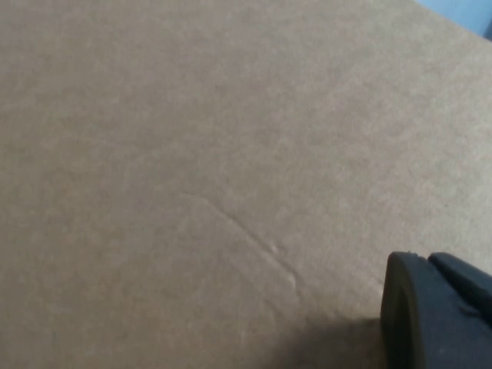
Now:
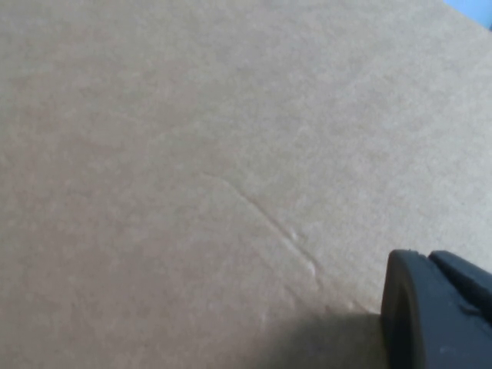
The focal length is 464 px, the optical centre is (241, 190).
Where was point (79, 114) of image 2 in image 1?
[60, 143]
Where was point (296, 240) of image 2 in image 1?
[276, 252]
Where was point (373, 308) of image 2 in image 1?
[355, 317]
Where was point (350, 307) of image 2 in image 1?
[331, 317]
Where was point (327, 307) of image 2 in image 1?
[307, 318]
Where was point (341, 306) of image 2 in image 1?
[322, 317]
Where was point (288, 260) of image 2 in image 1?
[268, 274]
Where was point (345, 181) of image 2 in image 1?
[325, 191]
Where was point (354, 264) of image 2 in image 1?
[335, 273]
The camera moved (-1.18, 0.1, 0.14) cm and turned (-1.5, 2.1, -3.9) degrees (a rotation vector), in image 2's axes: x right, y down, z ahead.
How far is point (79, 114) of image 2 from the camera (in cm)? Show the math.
Same point in image 1: (60, 143)
Lens distortion: small
Corrected for the turn = (60, 143) rotated by (1.5, -2.1, 3.9) degrees = (44, 117)
Shift in x = 44 - 79 = -35 px
Pixels from centre = 44 - 241 = -197 px
Depth = (focal length · move right - pixels from centre · move ahead) / shift = (464 · (-1.18) - (-197) · 0.14) / (-35) = (-547.52 - (-27.58)) / (-35) = -519.94 / (-35) = 14.9 cm
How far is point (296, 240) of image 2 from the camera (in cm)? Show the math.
Same point in image 1: (276, 252)
Lens distortion: small
Corrected for the turn = (276, 252) rotated by (1.5, -2.1, 3.9) degrees = (255, 241)
Shift in x = 255 - 296 = -41 px
Pixels from centre = 255 - 241 = 14 px
Depth = (focal length · move right - pixels from centre · move ahead) / shift = (464 · (-1.18) - 14 · 0.14) / (-41) = (-547.52 - 1.96) / (-41) = -549.48 / (-41) = 13.4 cm
